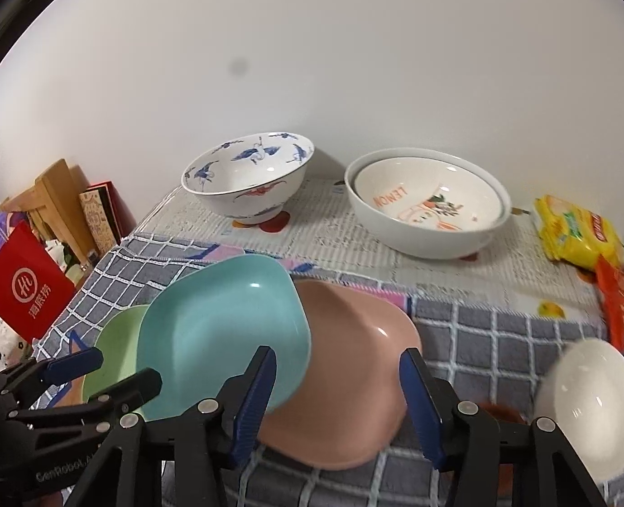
Estimate the camera's range to the spot at (158,308).
A. 418 mm
B. 220 mm
C. 793 mm
D. 116 mm
B.
What is the Euclidean distance between the spot at (221,502) and the teal plate at (223,331)?
A. 184 mm
B. 111 mm
C. 67 mm
D. 40 mm
A.
depth check: the green plate at (114,354) vs the spot at (420,113), which is farther
A. the green plate at (114,354)
B. the spot at (420,113)
B.
How far away from the viewer does the pink plate at (349,381) sit?
A. 366 mm
B. 201 mm
B.
